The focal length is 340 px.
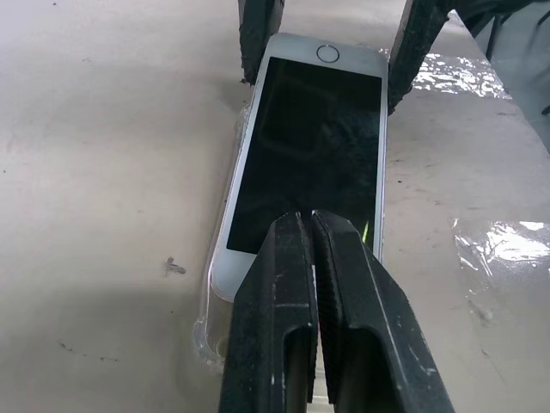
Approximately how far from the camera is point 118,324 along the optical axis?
9.9 cm

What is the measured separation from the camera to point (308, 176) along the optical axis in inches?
4.67

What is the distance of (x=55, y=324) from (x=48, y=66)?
0.137 m

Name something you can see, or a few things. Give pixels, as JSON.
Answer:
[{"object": "clear plastic phone case", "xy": [209, 330]}]

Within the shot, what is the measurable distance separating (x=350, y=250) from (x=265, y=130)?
0.234 feet

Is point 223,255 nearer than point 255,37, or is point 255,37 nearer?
point 223,255

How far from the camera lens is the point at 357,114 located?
0.431ft

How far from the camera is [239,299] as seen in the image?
0.216 feet

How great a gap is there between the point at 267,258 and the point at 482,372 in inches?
3.02

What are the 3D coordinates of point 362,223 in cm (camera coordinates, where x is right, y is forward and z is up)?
(3.0, 11.6, -0.5)

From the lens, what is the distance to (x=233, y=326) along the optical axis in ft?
0.197

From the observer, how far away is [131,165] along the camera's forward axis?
137mm

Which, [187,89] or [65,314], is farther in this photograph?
[187,89]

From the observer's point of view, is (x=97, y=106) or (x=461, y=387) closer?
(x=461, y=387)

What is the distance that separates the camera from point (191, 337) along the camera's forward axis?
98mm

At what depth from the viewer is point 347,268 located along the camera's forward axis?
2.63 inches

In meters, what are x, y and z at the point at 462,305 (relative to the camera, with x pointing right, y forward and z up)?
(0.062, 0.111, -0.032)

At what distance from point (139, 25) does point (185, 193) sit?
12.9 cm
